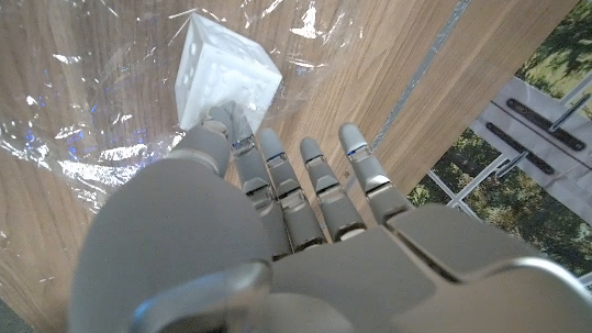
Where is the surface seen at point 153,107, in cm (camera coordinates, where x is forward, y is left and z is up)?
(19.1, 11.4, 4.3)

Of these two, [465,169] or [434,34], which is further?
[465,169]

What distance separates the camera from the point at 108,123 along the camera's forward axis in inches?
7.10

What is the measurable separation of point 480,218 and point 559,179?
130 millimetres

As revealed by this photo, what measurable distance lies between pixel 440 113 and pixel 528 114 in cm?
15.3

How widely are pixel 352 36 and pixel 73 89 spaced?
0.229 m

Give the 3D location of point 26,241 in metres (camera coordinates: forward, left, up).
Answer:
(0.206, 0.250, -0.064)

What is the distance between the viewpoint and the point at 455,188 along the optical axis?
0.552 metres

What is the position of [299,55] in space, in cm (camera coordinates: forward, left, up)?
(22.8, -0.2, 9.1)

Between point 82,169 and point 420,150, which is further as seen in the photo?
point 420,150

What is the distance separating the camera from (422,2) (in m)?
0.259

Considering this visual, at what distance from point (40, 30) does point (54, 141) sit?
72 mm

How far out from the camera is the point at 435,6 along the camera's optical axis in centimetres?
27.1

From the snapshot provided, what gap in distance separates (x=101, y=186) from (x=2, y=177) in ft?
0.198

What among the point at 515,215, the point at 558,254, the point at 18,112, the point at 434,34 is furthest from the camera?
the point at 515,215

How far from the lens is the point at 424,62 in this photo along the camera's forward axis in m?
0.322

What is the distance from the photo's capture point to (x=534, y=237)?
17.64 inches

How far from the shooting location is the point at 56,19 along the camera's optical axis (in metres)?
0.134

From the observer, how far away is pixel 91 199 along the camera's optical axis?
0.697 ft

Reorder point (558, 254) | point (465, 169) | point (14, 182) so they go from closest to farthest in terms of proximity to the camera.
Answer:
point (14, 182) < point (558, 254) < point (465, 169)

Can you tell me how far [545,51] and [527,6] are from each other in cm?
13.3

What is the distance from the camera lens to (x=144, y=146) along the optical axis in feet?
0.680

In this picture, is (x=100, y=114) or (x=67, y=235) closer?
(x=100, y=114)
